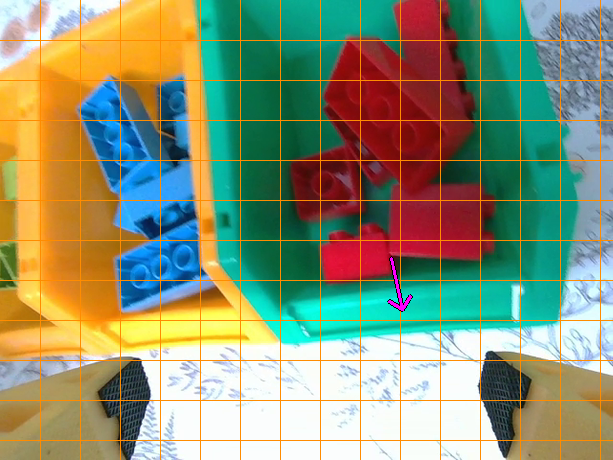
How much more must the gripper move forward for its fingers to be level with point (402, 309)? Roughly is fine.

Point (402, 309) is 6 cm ahead.

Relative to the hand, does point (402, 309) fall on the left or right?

Easy: right.

